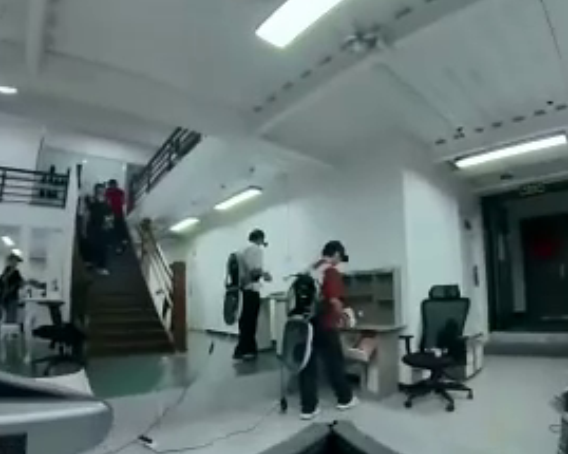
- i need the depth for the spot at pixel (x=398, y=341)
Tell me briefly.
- 2.84 m or so.
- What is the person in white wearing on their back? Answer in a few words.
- A backpack
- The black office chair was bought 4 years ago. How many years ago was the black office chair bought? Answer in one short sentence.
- The black office chair was bought 4 years ago.
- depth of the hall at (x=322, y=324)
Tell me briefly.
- 2.59 m or so.
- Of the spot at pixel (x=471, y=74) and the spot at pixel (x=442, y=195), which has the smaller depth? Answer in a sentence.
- Pretty sure it's the spot at pixel (x=471, y=74).
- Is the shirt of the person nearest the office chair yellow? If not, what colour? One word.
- Red
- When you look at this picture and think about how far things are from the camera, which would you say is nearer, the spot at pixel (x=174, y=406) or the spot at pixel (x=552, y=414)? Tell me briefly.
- Closer: the spot at pixel (x=552, y=414)
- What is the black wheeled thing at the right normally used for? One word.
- Sitting
